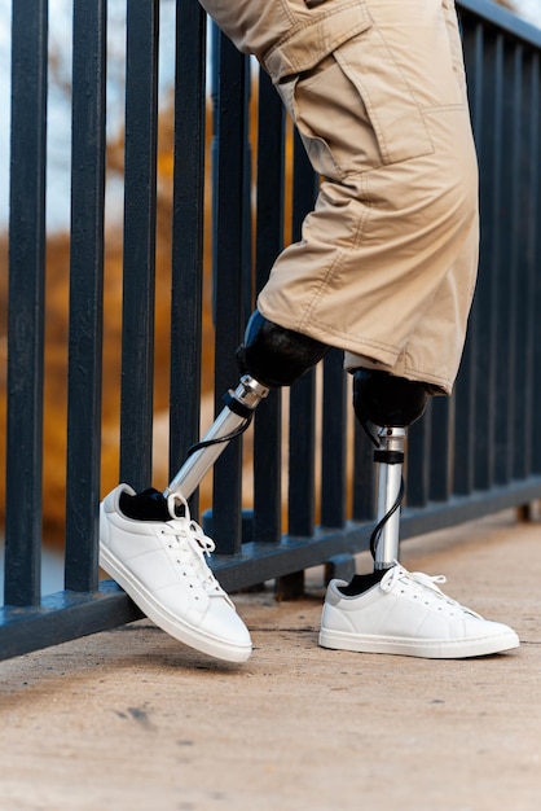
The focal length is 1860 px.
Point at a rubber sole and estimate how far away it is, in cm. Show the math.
Location: (418, 644)
Edge pixels: (320, 641), (517, 647)
Size in pixels = √((517 − 320)² + (647 − 641)²) = 197 px
True size ≈ 29.0 cm
Depth = focal length × true size ÷ size in pixels = 1860 × 29.0 ÷ 197 = 273.8 cm
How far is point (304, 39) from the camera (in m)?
2.53
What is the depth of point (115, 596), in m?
2.63
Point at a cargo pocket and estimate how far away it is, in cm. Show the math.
Location: (385, 97)
Edge pixels: (355, 36), (414, 157)
Size in pixels = √((414 − 355)² + (157 − 36)²) = 135 px
True size ≈ 18.2 cm
Depth = focal length × true size ÷ size in pixels = 1860 × 18.2 ÷ 135 = 250.8 cm
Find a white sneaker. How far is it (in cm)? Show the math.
Location: (408, 621)
Edge pixels: (325, 610), (517, 636)
Size in pixels = √((517 − 325)² + (636 − 610)²) = 194 px
True size ≈ 28.7 cm
Depth = focal length × true size ÷ size in pixels = 1860 × 28.7 ÷ 194 = 275.2 cm
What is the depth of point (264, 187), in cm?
305.6
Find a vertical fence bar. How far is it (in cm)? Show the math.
Location: (228, 275)
Edge pixels: (228, 42), (228, 551)
Size in pixels = 551 − 42 = 509 px
True size ≈ 80.1 cm
Depth = focal length × true size ÷ size in pixels = 1860 × 80.1 ÷ 509 = 292.7 cm
